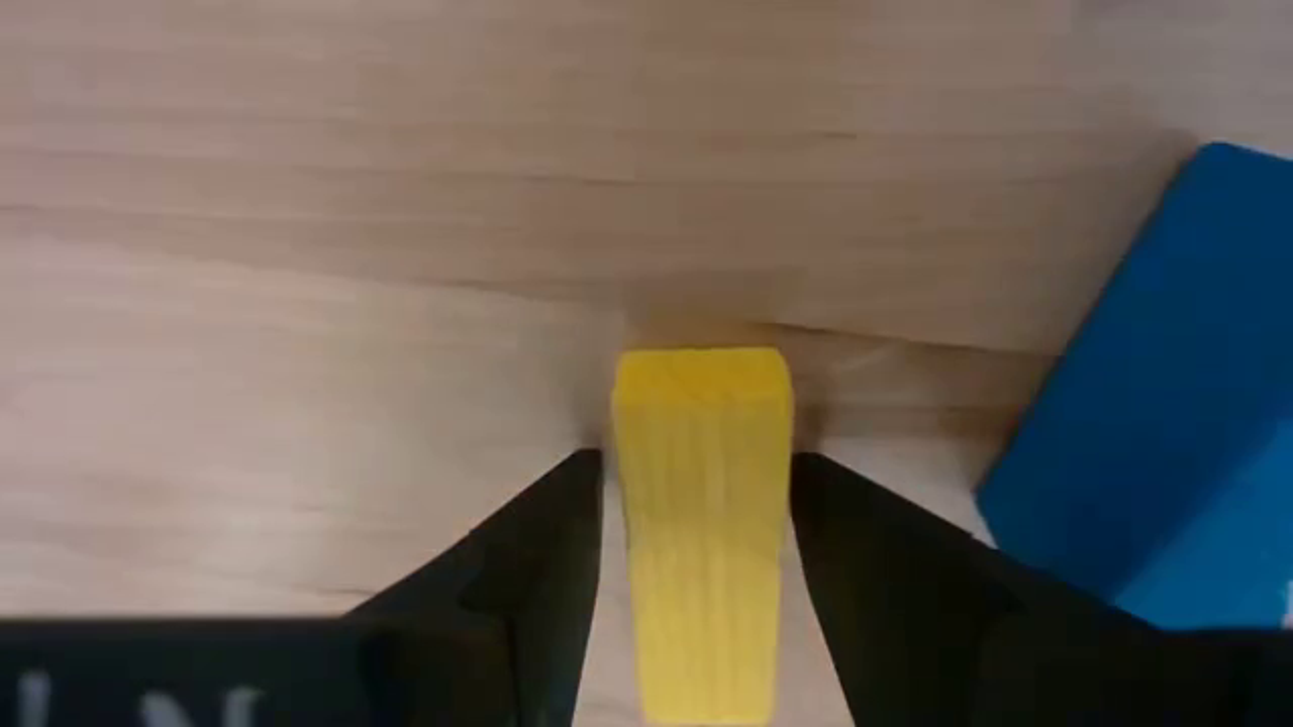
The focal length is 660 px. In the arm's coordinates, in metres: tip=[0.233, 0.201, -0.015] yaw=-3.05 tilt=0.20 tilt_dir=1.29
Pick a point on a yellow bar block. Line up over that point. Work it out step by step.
Yellow bar block: pixel (700, 530)
Where the gripper would land: (711, 477)
Error right in the picture ~ -0.002 m
Error up in the picture ~ 0.002 m
Picture right, in the arm's axes = (cos(yaw), sin(yaw)) = (cos(-3.05), sin(-3.05)) = (-0.996, -0.091)
Picture up, in the arm's axes = (-sin(yaw), cos(yaw)) = (0.091, -0.996)
Move = error right * picture right + error up * picture up = -0.002 * (-0.996, -0.091) + 0.002 * (0.091, -0.996) = (0.002, -0.002) m
Goal = tip + move = (0.233, 0.201) + (0.002, -0.002) = (0.235, 0.199) m
Distance to move = sqrt(0.002**2 + (-0.002)**2) = 0.003 m
Already lined up (within 0.02 m)? 0.003 < 0.02, so yes
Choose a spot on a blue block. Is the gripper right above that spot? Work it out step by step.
Blue block: pixel (1160, 437)
Where the gripper would land: (711, 477)
Error right in the picture ~ 0.052 m
Error up in the picture ~ 0.024 m
Picture right, in the arm's axes = (cos(yaw), sin(yaw)) = (cos(-3.05), sin(-3.05)) = (-0.996, -0.091)
Picture up, in the arm's axes = (-sin(yaw), cos(yaw)) = (0.091, -0.996)
Move = error right * picture right + error up * picture up = 0.052 * (-0.996, -0.091) + 0.024 * (0.091, -0.996) = (-0.050, -0.029) m
Goal = tip + move = (0.233, 0.201) + (-0.050, -0.029) = (0.183, 0.172) m
Distance to move = sqrt((-0.050)**2 + (-0.029)**2) = 0.058 m
Lined up (within 0.02 m)? 0.058 >= 0.02, so no
